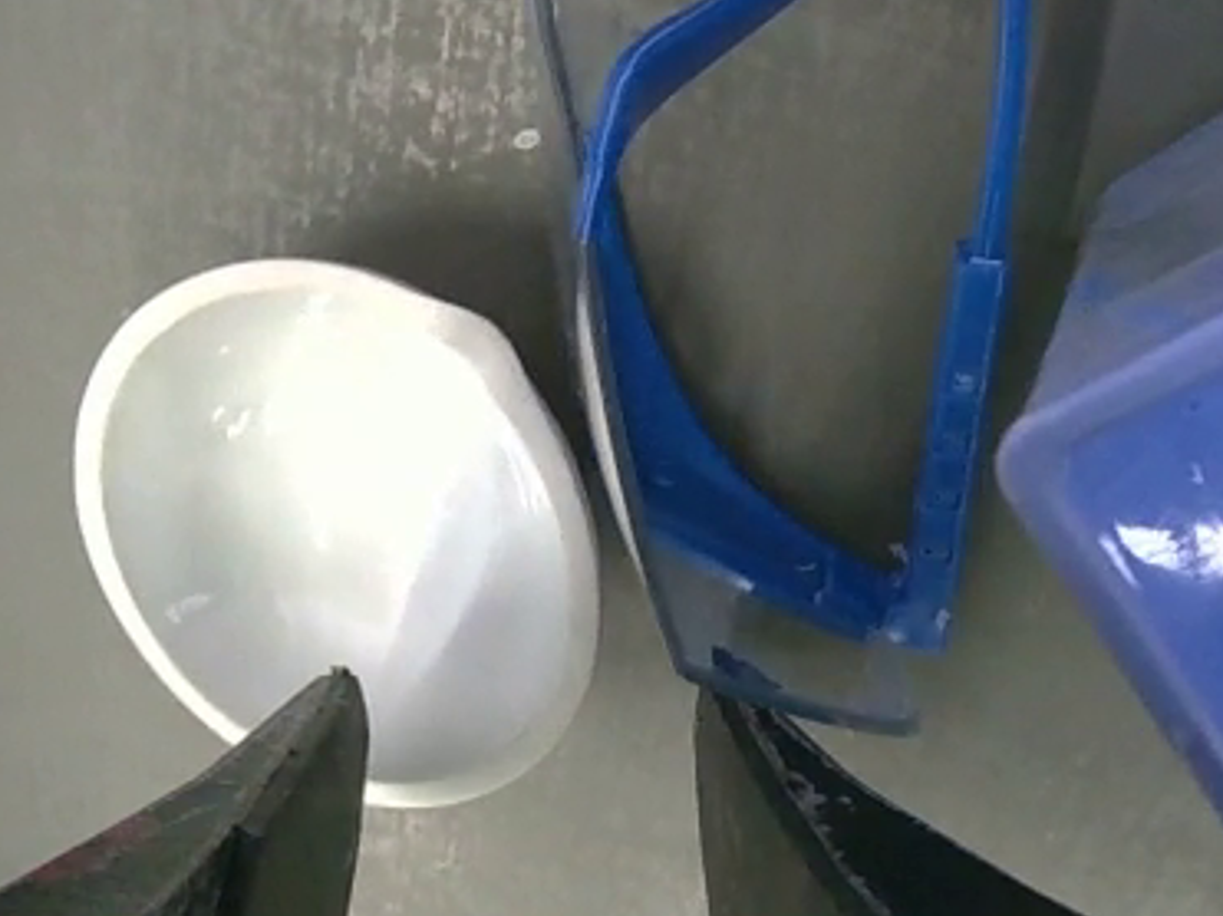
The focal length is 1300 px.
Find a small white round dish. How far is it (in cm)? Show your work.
Pixel: (324, 476)
Endpoints: (80, 410), (594, 632)
Span in pixels = √((594 - 80)² + (632 - 410)²) = 560 px
Physical span ≈ 6.4 cm
Depth = focal length · physical span / span in pixels = 1300 · 6.4 / 560 = 14.9 cm
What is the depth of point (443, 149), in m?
0.141
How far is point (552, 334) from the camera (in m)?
0.146
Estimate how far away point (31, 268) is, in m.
0.170
